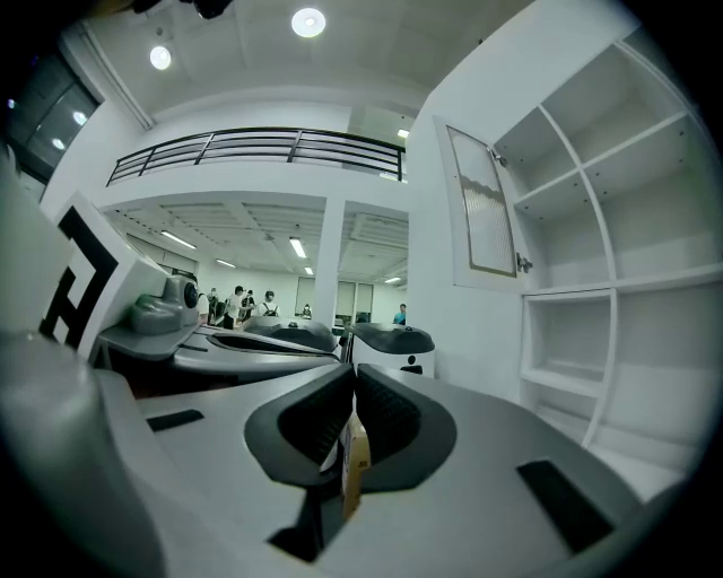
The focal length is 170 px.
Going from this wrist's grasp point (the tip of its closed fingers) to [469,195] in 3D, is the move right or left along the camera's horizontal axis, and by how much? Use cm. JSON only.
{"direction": "right", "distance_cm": 32.9}

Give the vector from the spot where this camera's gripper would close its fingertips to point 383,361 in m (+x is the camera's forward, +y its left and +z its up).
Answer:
(0.775, -0.135, -0.379)

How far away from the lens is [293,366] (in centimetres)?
8.7

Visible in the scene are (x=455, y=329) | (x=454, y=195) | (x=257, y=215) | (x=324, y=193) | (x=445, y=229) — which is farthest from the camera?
(x=257, y=215)

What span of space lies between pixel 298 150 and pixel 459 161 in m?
2.480

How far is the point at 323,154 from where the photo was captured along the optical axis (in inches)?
81.66

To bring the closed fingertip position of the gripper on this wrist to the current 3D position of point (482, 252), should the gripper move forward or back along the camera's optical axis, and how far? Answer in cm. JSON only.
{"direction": "forward", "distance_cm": 29.5}

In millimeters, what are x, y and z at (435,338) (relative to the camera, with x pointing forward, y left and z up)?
(1231, -586, -428)

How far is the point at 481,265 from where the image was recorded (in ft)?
1.294

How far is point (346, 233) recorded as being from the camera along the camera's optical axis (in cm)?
302.5

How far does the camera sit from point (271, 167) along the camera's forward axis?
1.707 meters

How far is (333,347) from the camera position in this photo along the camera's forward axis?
2.669ft

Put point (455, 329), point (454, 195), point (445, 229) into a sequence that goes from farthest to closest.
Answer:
point (445, 229)
point (455, 329)
point (454, 195)

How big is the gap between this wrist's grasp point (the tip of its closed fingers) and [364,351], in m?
0.925

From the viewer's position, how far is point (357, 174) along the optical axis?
1.878 meters

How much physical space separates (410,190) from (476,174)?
1750mm

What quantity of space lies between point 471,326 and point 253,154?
3.217 metres

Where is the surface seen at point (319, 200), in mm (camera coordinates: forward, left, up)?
(1859, 480, 972)

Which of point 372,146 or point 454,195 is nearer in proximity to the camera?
point 454,195

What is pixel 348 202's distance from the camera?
1879 millimetres

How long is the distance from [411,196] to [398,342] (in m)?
1.772

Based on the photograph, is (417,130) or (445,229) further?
(417,130)

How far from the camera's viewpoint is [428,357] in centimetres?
96.4

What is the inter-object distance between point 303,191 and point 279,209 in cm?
97.9

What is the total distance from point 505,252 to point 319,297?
4.959 ft

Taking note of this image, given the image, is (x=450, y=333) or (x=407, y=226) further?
(x=407, y=226)

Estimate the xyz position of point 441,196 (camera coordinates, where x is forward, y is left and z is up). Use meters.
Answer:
(1.302, -0.698, 0.745)
